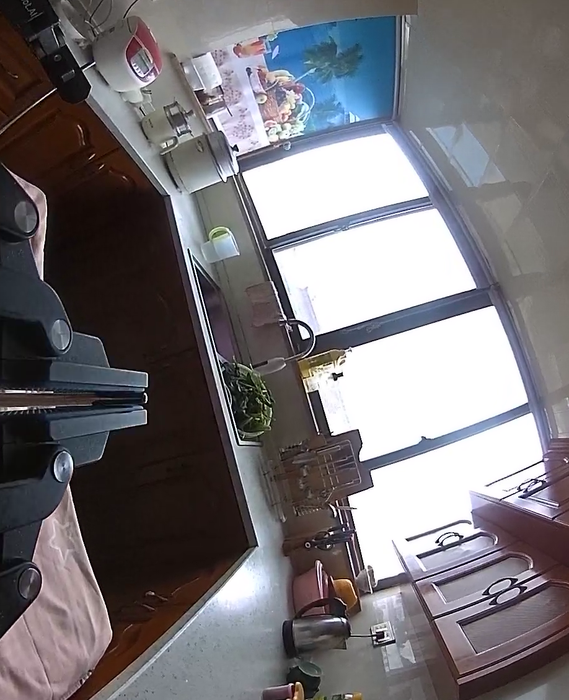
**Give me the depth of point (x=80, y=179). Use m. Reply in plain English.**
Its depth is about 1.20 metres.

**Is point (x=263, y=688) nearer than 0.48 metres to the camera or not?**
Nope

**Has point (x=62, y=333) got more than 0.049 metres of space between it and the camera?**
Yep

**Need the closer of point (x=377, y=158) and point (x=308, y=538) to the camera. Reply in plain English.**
Closer: point (x=308, y=538)

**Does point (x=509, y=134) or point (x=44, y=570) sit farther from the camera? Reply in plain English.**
Looks like point (x=509, y=134).

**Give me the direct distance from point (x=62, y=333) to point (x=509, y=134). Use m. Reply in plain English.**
About 1.83 metres, straight-line.

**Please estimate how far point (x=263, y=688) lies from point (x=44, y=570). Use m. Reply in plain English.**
Looks like 0.73 metres.

